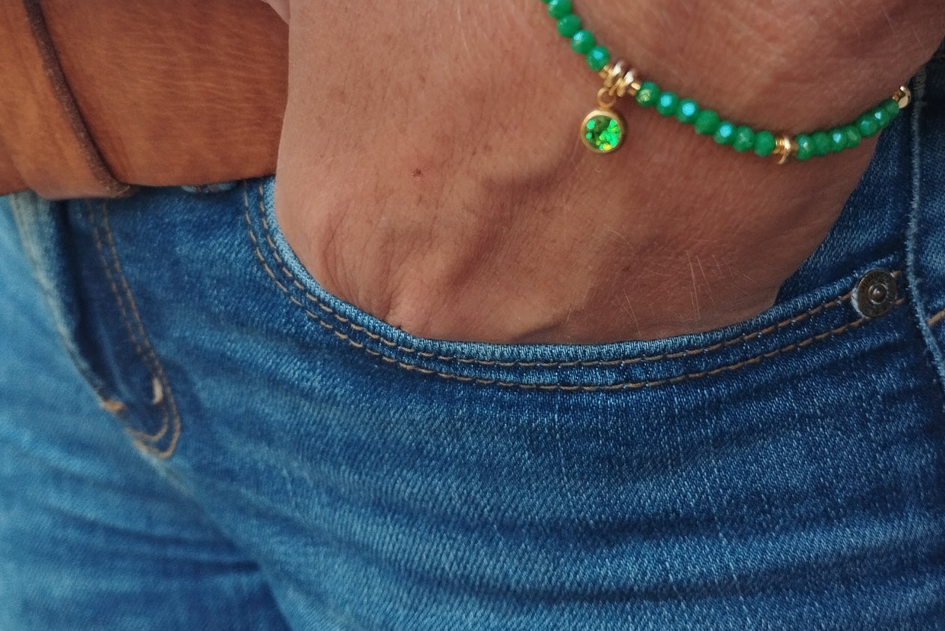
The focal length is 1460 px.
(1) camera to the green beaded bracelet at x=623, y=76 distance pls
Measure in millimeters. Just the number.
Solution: 220
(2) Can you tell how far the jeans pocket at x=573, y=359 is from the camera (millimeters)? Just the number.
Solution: 260
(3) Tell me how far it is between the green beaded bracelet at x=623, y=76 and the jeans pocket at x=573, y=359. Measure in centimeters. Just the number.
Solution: 6.3
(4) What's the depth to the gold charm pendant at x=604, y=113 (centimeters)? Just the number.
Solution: 22.2
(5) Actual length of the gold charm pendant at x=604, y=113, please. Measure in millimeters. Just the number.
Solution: 15
